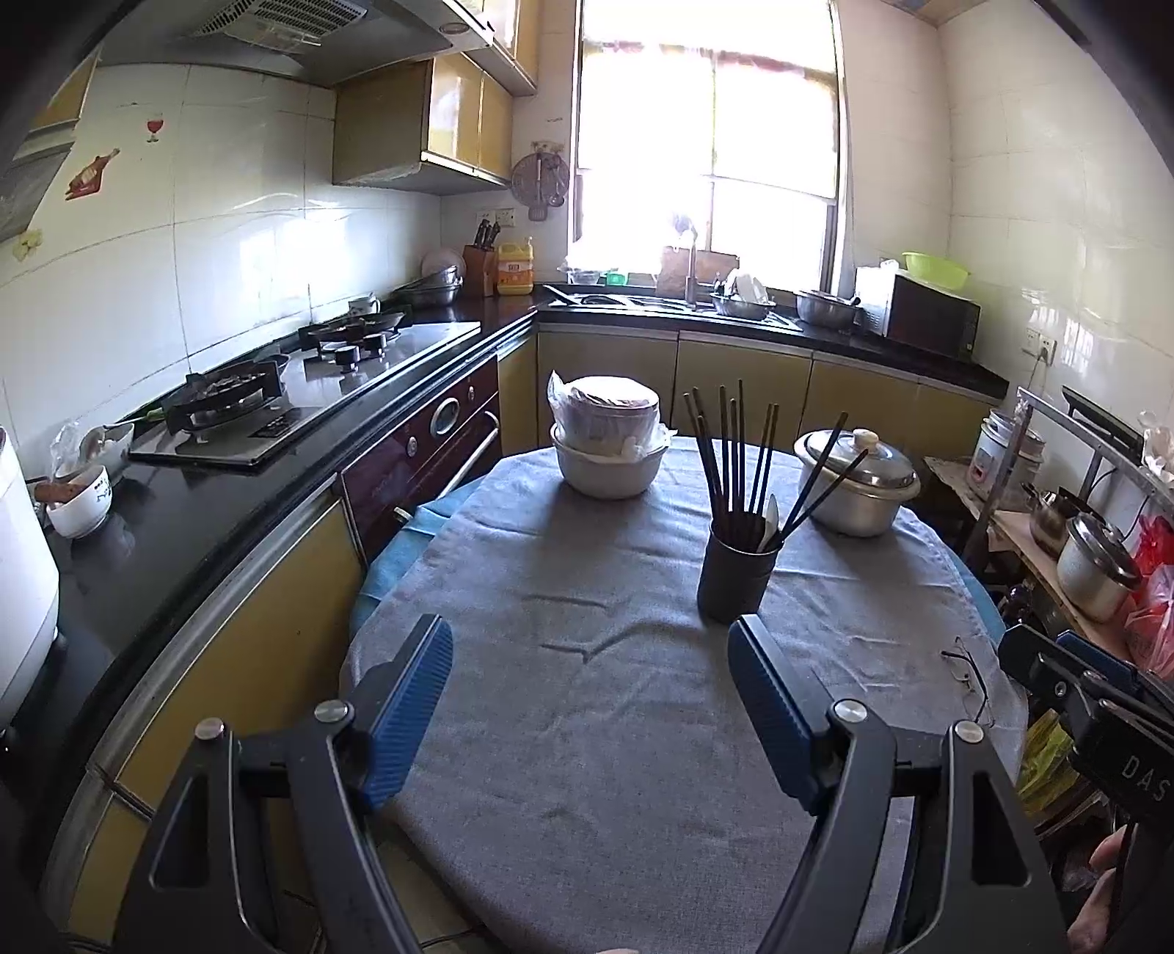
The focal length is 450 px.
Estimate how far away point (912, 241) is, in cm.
130.0
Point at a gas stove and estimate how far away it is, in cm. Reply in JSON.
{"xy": [234, 415], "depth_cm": 51.8}
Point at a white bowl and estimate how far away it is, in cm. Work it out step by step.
Pixel: (605, 478)
Edges: (557, 457), (655, 477)
Apparent size = sqrt((655 - 557)**2 + (477 - 457)**2) = 100 px
Actual size ~ 14.8 cm
Distance = focal length * actual size / apparent size = 450 * 14.8 / 100 = 66.6 cm
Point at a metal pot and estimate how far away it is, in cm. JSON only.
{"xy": [862, 508], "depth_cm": 56.6}
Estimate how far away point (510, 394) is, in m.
1.115
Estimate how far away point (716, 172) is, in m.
1.417
